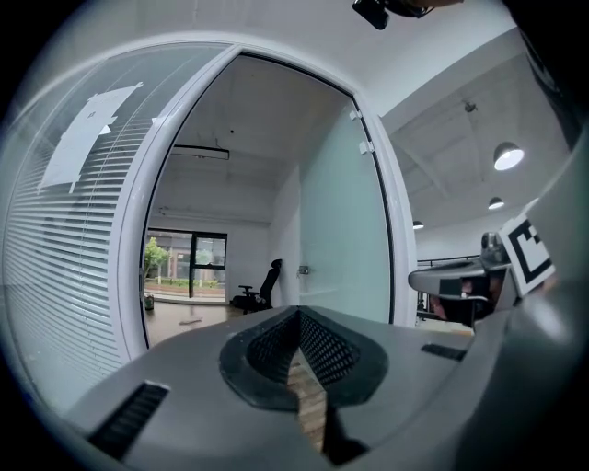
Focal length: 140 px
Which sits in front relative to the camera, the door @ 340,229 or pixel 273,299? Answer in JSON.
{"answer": "door @ 340,229"}
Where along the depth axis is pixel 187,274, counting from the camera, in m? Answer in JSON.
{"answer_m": 2.961}
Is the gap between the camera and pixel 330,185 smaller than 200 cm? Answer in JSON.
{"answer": true}
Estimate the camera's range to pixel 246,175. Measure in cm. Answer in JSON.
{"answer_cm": 340.2}
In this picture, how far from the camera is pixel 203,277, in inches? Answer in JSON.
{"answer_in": 122.5}
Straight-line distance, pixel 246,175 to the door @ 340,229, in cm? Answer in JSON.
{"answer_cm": 338.4}
